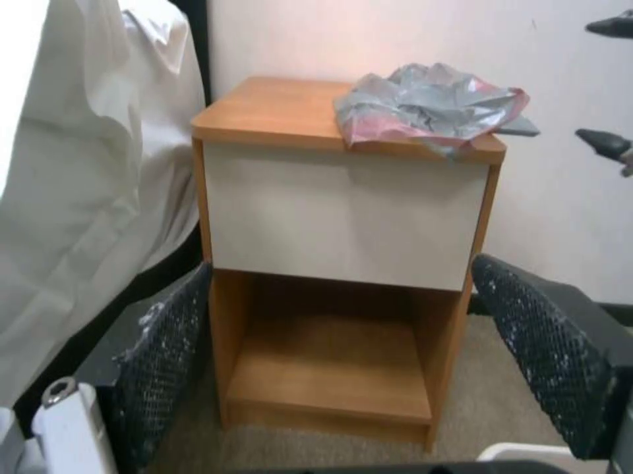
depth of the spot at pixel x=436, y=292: 60 cm
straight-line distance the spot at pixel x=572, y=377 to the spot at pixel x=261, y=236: 42 cm
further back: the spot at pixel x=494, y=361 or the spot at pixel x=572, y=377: the spot at pixel x=494, y=361
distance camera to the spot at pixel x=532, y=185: 75 cm
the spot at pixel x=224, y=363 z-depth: 57 cm
